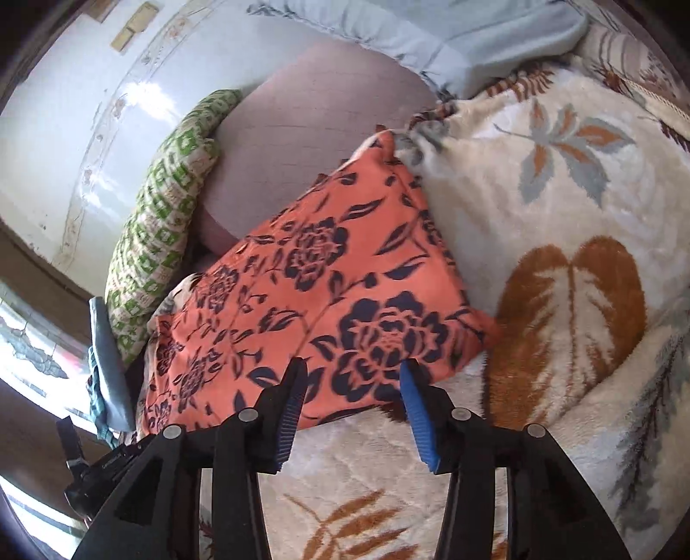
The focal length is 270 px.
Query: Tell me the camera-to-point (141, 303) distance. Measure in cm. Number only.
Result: 43.3
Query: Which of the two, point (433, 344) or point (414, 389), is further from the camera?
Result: point (433, 344)
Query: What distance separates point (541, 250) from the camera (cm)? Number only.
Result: 13.7
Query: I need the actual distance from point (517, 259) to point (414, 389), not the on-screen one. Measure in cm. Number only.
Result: 11.5
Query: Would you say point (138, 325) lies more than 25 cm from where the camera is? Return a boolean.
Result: true
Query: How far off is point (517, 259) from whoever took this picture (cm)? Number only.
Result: 14.6
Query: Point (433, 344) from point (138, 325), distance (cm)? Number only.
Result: 62.0
